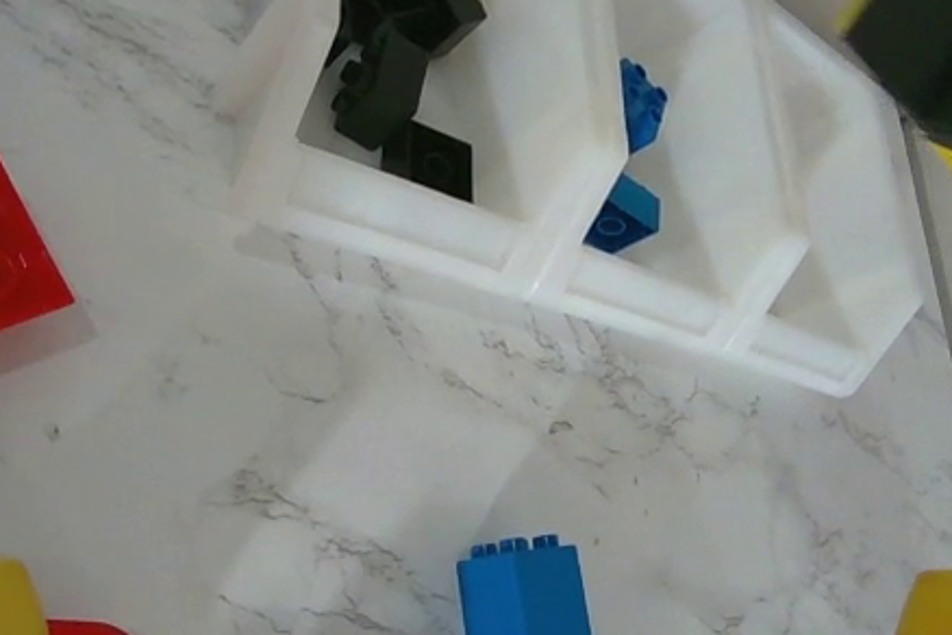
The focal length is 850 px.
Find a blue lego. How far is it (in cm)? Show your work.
Pixel: (518, 588)
Opposite edges: (463, 613), (584, 593)
Size in pixels = √((584 − 463)² + (613 − 593)²) = 123 px
Physical size ≈ 4.3 cm
Distance = focal length × physical size ÷ size in pixels = 850 × 4.3 ÷ 123 = 29.7 cm
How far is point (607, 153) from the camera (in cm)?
30.9
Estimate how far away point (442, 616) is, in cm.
29.9
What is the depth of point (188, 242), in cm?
28.3
